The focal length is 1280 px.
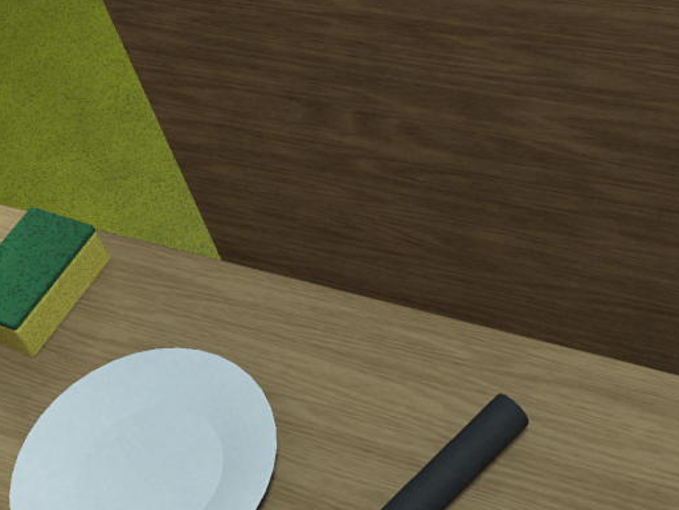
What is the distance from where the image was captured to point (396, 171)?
45.79 inches

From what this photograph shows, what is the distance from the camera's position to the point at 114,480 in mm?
804

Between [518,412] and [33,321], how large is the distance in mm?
345

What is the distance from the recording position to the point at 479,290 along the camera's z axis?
1250 mm

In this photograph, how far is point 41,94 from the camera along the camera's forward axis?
2313 mm

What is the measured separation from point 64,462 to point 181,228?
120.3 cm

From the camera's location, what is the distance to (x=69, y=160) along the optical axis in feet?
7.133

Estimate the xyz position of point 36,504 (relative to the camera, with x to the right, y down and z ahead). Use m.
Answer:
(-0.189, 0.155, 0.794)

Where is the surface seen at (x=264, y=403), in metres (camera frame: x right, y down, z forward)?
(-0.047, 0.093, 0.800)

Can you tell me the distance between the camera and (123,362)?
0.849 metres

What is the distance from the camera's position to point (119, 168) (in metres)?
2.131

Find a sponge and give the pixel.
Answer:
[32,280]

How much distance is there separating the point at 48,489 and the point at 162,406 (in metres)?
0.089

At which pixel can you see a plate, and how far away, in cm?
(143,466), 80.5 cm

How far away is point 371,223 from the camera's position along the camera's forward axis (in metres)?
1.245
